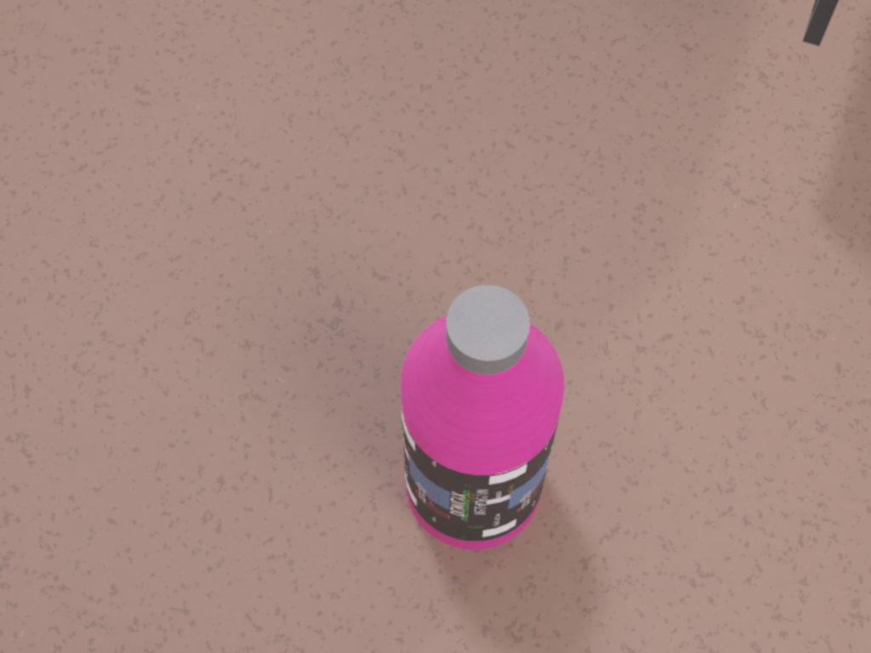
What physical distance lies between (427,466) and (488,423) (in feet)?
0.178

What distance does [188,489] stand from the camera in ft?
2.204

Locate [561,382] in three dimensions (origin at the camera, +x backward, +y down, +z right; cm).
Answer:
(-55.3, 2.2, 5.0)

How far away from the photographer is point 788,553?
0.660 m

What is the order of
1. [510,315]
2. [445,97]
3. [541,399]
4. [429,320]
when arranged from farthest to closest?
1. [445,97]
2. [429,320]
3. [541,399]
4. [510,315]

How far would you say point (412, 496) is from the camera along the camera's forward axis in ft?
2.100

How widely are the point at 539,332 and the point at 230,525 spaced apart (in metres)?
0.196

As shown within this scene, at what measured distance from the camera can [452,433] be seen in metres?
0.537

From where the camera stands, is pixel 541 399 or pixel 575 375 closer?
pixel 541 399

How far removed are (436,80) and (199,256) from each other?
164 mm

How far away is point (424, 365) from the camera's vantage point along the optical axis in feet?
1.768

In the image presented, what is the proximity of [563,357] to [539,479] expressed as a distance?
0.108 m

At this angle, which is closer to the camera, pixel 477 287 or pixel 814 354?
pixel 477 287

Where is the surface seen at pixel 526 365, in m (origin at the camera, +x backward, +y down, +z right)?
(-0.526, 0.014, 0.034)

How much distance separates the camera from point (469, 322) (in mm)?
504

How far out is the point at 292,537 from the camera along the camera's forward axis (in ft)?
2.172

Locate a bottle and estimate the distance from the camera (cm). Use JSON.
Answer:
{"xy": [479, 419], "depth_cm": 53.0}

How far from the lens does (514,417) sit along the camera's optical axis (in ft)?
1.745
